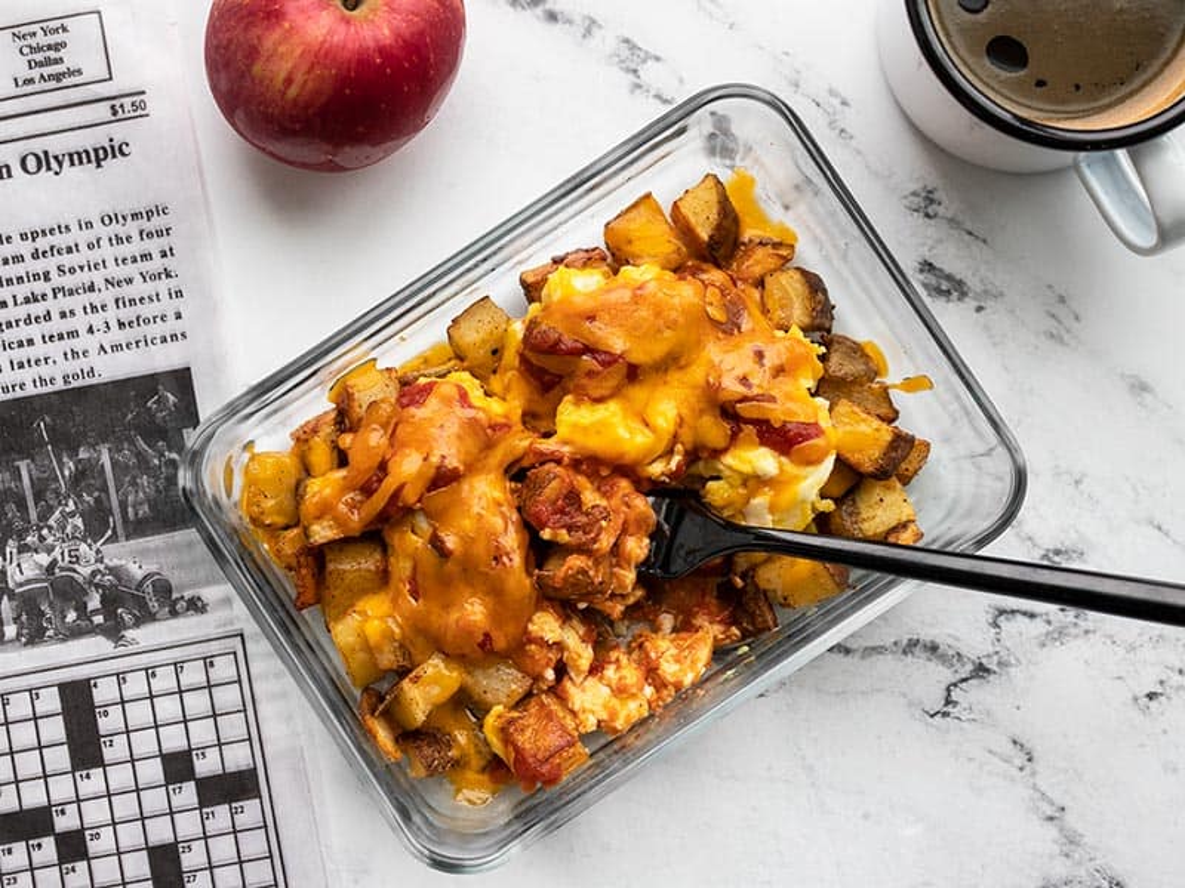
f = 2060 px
The estimated distance from the diced roasted potato at (536, 740) to the crispy potato cube at (799, 580) is nine centimetres.
From the lens, the crispy potato cube at (799, 580) is about fifty-nine centimetres away.
Along the camera's viewing axis, the scrambled egg at (674, 387) is fifty-six centimetres out.
The 3D distance between the clear glass dish at (491, 264) and the scrambled egg at (674, 387) comes to eight centimetres.
